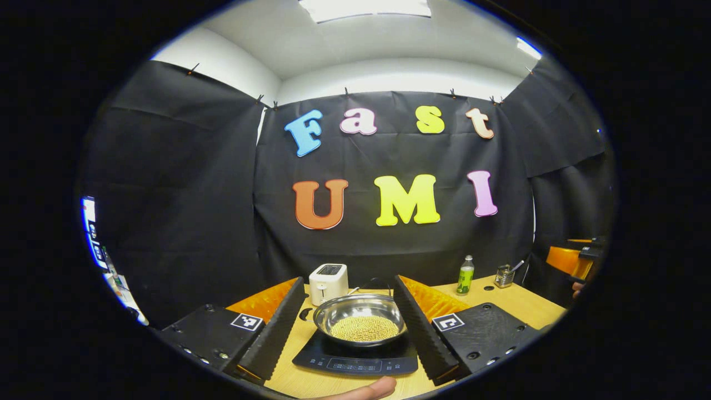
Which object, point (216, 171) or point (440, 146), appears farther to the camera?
point (440, 146)

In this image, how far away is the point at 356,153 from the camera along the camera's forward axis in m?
0.945

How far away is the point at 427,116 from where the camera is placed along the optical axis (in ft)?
3.075

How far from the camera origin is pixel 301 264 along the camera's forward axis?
0.871 meters

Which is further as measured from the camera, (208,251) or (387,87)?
(387,87)

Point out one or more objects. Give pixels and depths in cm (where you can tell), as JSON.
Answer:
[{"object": "black induction cooktop", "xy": [355, 361]}, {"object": "steel pot", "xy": [359, 316], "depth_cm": 43.7}, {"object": "white toaster", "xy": [328, 282], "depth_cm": 55.0}]

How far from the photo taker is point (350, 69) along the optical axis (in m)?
1.392

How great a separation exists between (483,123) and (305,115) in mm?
1199

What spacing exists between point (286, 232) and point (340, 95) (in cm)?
105.2

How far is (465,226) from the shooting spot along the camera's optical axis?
79.4cm

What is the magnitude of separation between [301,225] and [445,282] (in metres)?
0.843

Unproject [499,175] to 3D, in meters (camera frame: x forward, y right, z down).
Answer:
(0.775, 0.858, -0.182)

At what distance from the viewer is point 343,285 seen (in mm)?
614

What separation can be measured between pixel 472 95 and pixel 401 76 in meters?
0.688

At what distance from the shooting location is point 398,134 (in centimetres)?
94.4

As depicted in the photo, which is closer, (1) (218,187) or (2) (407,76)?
(1) (218,187)

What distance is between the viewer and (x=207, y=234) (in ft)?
2.037

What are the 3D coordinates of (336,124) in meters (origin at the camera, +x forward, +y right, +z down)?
(0.973, -0.102, -0.535)
